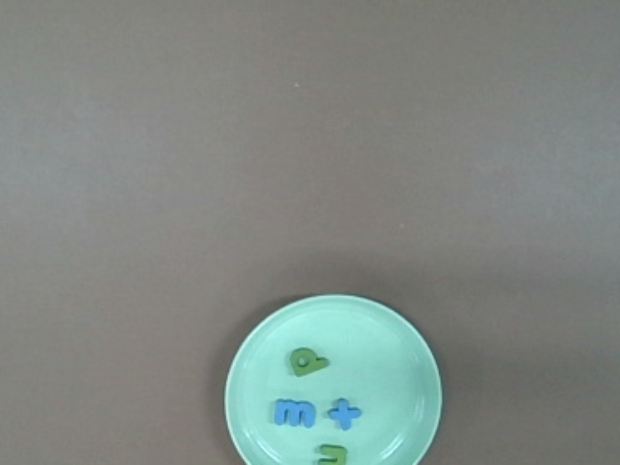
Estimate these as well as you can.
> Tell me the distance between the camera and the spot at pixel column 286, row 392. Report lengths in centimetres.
~60.2 cm.
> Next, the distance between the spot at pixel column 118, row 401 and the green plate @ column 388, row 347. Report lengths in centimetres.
~26.1 cm.
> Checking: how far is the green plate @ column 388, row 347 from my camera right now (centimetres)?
~61.0 cm.
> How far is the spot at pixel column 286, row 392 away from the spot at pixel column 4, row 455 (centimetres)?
~28.1 cm.
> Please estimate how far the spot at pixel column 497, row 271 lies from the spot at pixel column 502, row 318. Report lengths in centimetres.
~4.5 cm.
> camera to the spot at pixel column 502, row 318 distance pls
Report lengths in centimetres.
~62.8 cm.
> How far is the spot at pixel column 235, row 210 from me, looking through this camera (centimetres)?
~59.7 cm.
